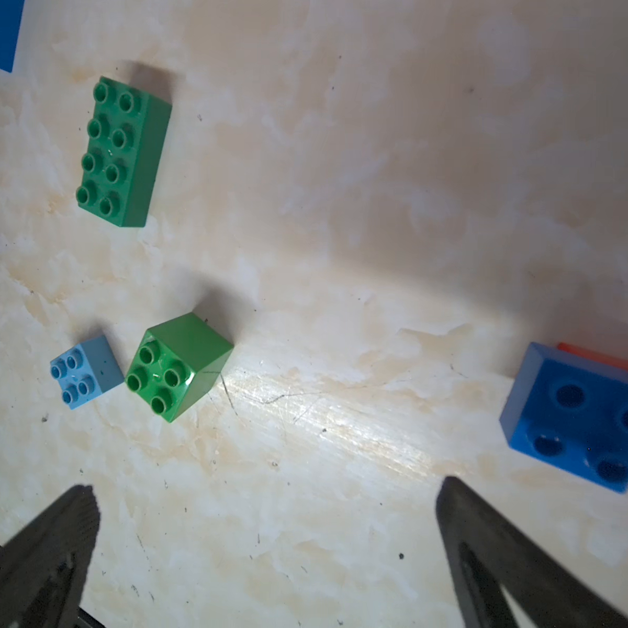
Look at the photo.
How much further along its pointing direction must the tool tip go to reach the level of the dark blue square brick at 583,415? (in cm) 2.2 centimeters
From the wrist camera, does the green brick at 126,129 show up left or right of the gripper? left
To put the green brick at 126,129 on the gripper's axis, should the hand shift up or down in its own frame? up
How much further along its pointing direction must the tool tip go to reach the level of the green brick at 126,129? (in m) 0.131 meters
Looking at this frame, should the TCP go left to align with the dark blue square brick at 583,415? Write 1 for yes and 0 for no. 0
